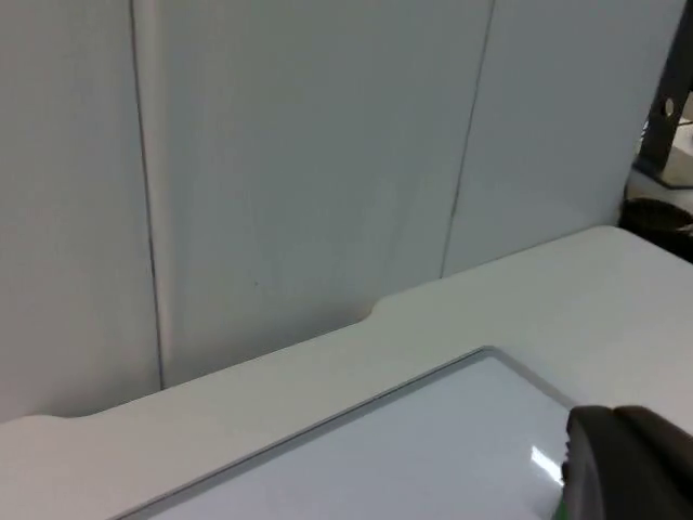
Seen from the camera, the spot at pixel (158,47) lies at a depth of 53.2 cm.
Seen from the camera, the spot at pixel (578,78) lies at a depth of 91.0 cm.
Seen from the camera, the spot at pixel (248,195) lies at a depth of 65.8 cm.
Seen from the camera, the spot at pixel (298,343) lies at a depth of 77.4 cm.
